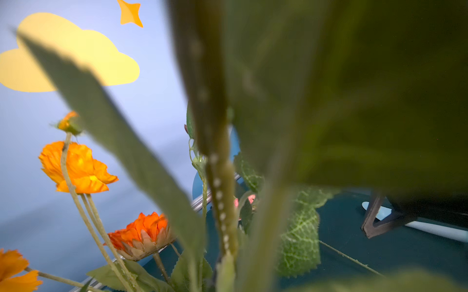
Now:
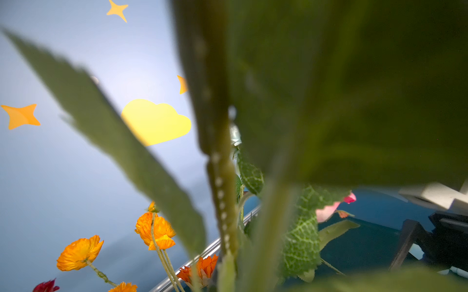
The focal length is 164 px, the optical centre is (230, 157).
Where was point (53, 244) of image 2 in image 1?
out of view
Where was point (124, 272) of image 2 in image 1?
[44, 260]
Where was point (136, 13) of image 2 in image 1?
out of view
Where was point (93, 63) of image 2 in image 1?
out of view
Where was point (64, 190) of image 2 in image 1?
out of view
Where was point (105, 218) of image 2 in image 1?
out of view
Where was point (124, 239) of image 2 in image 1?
[38, 217]
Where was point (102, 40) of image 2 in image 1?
out of view
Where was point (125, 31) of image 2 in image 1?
out of view
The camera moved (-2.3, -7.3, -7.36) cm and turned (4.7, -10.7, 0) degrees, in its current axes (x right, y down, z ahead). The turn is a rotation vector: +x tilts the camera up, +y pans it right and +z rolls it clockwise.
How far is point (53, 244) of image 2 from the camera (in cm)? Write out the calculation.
Match in image 1: out of view, so can't triangulate
Depth ≈ 37.6 cm
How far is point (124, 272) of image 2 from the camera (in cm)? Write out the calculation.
Match in image 1: (44, 260)
Lens distortion: small, but non-square pixels can throw off triangulation
Depth ≈ 46.9 cm
